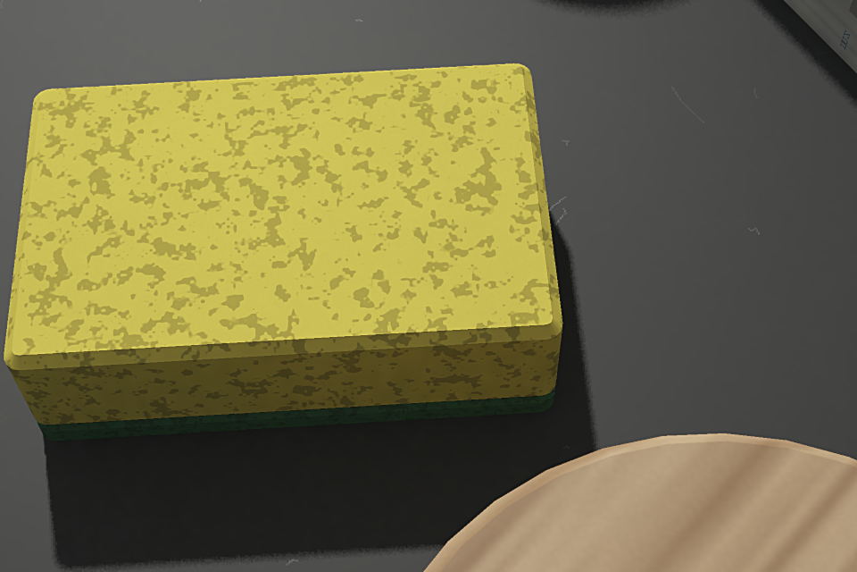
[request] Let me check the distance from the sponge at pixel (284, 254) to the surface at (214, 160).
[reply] 3 cm
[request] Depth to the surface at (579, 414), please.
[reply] 29 cm
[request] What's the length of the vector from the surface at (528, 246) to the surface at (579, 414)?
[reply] 4 cm
